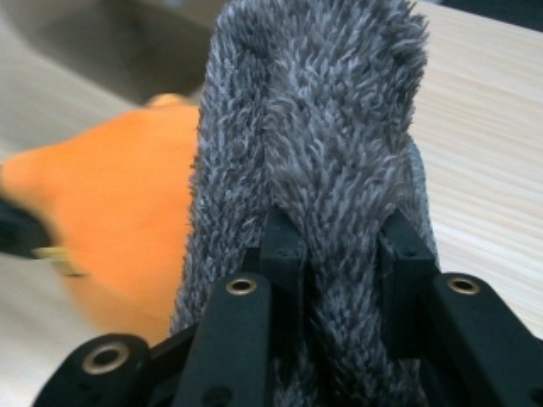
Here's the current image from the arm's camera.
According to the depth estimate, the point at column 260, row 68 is 0.094m from the camera.
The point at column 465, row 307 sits 0.060m from the camera.
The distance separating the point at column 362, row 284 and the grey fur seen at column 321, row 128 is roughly 0.034m.
